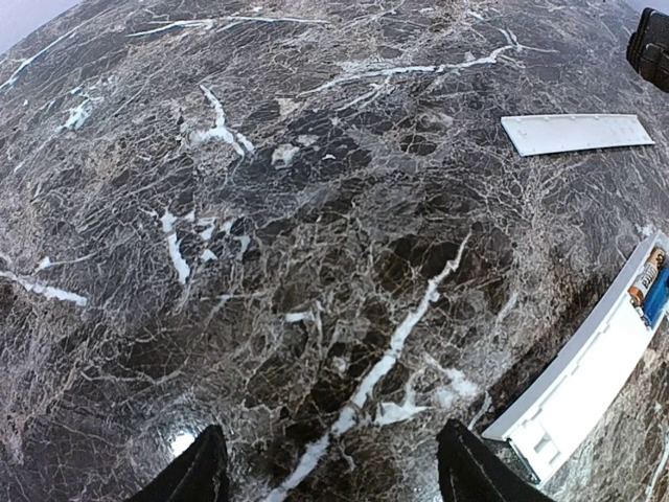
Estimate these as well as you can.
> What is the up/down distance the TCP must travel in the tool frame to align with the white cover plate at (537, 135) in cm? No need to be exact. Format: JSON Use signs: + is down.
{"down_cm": -8}
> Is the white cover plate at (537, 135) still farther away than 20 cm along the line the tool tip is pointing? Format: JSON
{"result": false}
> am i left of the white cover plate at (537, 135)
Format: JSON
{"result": true}
